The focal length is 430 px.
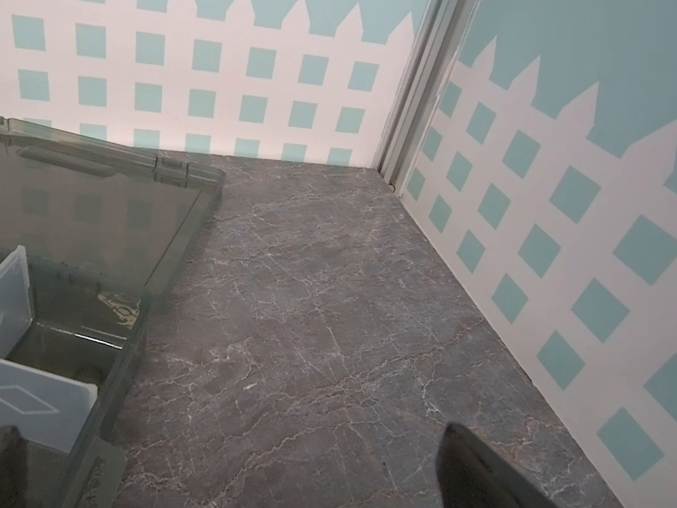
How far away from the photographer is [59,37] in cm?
36.1

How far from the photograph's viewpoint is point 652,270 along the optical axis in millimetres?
324

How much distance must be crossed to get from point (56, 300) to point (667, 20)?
1.314 ft

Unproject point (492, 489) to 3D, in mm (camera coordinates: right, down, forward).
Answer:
(25, 38, 87)

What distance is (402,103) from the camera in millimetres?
519

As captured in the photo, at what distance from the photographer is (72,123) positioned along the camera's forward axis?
413mm

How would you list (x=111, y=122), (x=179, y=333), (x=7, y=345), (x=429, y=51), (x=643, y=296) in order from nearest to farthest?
(x=7, y=345) < (x=179, y=333) < (x=643, y=296) < (x=111, y=122) < (x=429, y=51)

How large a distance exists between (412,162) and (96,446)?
0.468m

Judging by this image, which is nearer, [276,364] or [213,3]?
[276,364]

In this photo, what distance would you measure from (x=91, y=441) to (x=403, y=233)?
0.330 m

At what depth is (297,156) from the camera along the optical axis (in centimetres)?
53.3

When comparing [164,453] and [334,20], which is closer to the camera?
[164,453]

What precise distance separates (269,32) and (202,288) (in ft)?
0.925

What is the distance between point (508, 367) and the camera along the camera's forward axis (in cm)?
33.9

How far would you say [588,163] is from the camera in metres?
0.358

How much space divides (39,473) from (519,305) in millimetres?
371

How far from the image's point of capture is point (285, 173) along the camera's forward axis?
1.506 ft

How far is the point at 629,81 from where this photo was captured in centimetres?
33.1

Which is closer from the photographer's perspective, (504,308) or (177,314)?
(177,314)

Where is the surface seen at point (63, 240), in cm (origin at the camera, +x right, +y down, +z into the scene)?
(-20.4, -0.8, 28.1)

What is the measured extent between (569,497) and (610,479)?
93mm

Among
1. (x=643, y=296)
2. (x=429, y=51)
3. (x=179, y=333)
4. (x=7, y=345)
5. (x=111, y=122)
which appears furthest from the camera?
(x=429, y=51)

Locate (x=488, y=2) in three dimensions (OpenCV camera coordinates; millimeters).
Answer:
(139, -229, 443)
